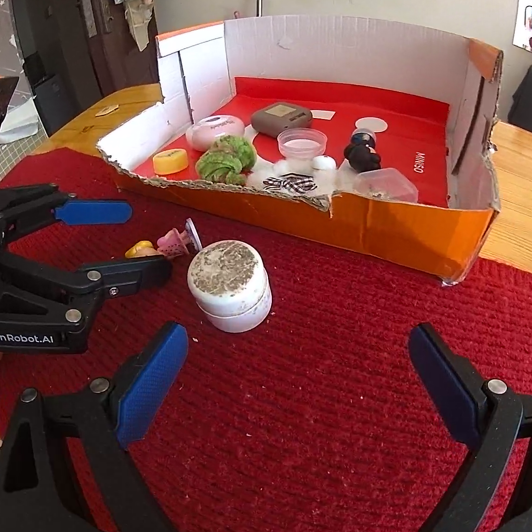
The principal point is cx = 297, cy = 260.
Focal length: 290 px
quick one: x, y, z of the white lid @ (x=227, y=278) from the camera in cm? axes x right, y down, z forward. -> (-2.8, 1.4, 11.5)
